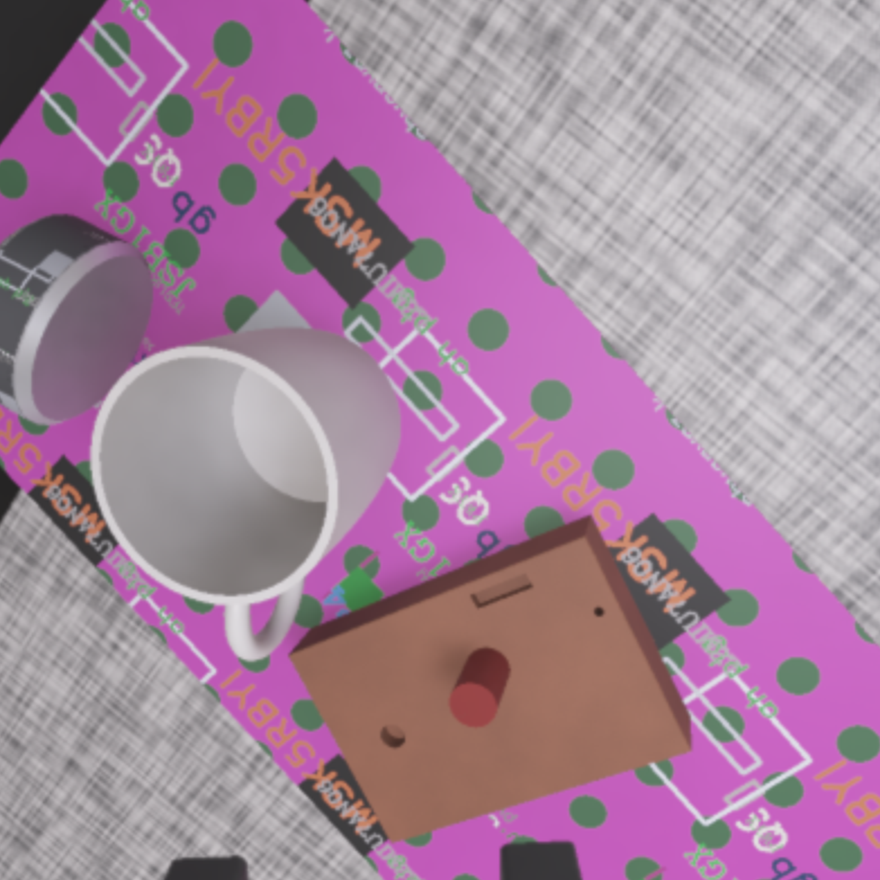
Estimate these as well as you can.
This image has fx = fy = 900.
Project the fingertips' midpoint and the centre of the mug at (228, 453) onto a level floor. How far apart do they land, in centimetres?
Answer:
12.4
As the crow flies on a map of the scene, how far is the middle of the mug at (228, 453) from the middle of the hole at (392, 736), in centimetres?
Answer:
14.6
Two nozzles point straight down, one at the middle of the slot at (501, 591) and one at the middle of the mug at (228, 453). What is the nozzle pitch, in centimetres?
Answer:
11.3
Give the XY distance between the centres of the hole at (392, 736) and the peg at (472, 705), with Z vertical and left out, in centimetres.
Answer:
5.9
